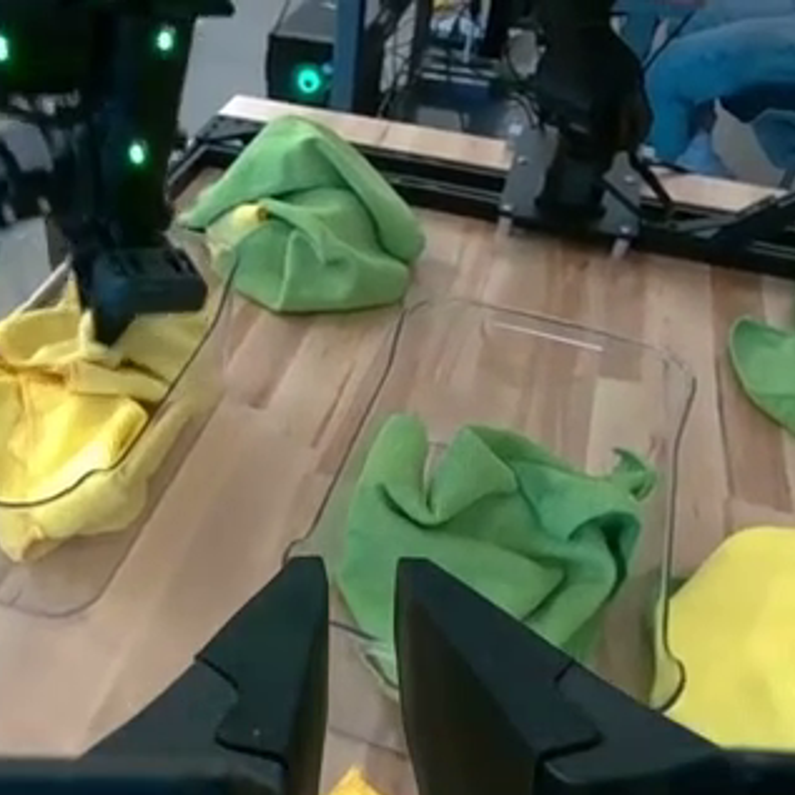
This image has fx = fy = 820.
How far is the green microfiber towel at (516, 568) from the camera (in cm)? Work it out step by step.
Actual size ≈ 14.3 cm
Edge pixels: (347, 539), (619, 586)
Size in pixels = √((619 − 347)² + (586 − 539)²) = 276 px
Distance from the camera = focal length × actual size / size in pixels = 820 × 14.3 / 276 = 42.5 cm
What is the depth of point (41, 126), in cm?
40.6
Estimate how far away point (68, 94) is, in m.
0.388
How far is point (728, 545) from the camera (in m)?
0.466
